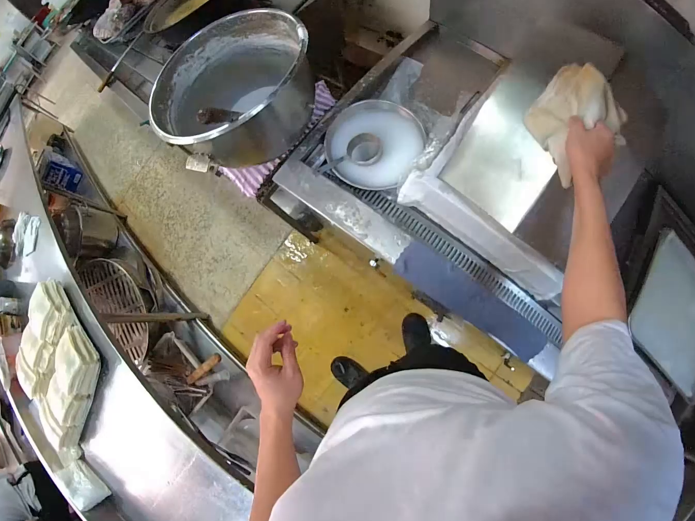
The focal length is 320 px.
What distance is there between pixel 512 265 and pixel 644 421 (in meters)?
0.539

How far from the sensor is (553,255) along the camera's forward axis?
1.732ft

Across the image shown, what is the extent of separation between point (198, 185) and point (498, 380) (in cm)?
190.0

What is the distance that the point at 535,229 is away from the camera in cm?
50.9

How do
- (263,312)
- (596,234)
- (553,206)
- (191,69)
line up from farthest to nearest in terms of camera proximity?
(263,312)
(191,69)
(553,206)
(596,234)

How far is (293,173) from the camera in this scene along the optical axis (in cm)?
75.1

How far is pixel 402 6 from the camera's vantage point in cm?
115.1

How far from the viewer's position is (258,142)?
70.6 centimetres

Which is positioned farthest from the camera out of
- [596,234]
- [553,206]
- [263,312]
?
[263,312]

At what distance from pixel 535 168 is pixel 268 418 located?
1.037 metres

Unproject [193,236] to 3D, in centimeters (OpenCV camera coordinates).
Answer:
(-87.8, -13.7, 165.9)

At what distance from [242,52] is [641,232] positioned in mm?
1168

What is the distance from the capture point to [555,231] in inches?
19.75

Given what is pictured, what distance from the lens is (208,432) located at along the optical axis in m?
1.266

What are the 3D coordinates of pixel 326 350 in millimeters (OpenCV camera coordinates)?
(-101, 422, 1462)

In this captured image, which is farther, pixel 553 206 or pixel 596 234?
pixel 553 206

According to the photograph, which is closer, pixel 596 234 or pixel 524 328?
pixel 596 234

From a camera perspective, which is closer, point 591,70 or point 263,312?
point 591,70

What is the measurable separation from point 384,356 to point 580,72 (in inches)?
51.50

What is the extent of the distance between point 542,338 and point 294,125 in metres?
0.762

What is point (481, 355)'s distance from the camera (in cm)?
138.0

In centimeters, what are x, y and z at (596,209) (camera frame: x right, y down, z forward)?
(34.5, -7.5, 34.1)

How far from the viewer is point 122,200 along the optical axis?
174.7 centimetres
